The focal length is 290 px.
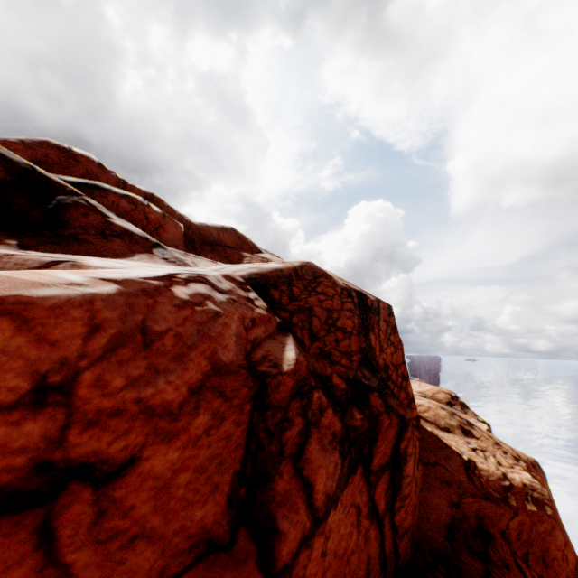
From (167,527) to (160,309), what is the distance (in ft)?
9.53

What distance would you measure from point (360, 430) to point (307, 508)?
1909 mm

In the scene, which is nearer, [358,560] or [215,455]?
[215,455]

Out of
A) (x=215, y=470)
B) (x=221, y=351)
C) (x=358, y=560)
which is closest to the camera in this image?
(x=215, y=470)

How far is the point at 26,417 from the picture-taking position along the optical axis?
9.54ft

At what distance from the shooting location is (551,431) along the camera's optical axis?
71.1m

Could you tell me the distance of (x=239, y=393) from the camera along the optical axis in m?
4.72

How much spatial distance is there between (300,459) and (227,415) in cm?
168

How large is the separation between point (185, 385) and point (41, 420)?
1.71 m

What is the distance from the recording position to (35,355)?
9.77 feet

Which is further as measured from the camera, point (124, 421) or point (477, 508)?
point (477, 508)

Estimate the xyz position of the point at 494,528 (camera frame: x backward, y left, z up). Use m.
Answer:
(-9.64, -6.85, -8.00)

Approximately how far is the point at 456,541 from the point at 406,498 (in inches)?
134

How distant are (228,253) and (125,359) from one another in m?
19.2

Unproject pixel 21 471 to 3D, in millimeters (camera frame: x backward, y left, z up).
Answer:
(-2939, 2724, -1860)

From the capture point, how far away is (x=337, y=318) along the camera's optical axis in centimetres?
809

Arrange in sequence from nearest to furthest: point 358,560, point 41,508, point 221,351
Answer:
point 41,508
point 221,351
point 358,560

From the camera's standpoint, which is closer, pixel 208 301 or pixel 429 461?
pixel 208 301

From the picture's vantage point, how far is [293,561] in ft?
14.4

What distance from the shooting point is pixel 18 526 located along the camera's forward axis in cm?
299

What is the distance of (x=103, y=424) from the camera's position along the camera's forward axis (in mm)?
3398

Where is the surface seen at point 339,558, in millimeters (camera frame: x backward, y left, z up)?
(-5219, -905, -4868)

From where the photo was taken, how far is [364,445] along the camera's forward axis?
6.24 metres
